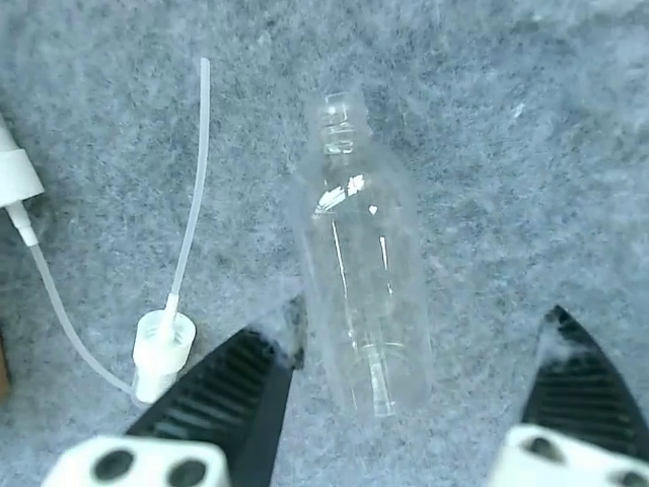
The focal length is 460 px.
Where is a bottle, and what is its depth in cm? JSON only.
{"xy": [354, 275], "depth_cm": 18.5}
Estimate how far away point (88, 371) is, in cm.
21.4
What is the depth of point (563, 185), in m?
0.16
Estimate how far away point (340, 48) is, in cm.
14.9
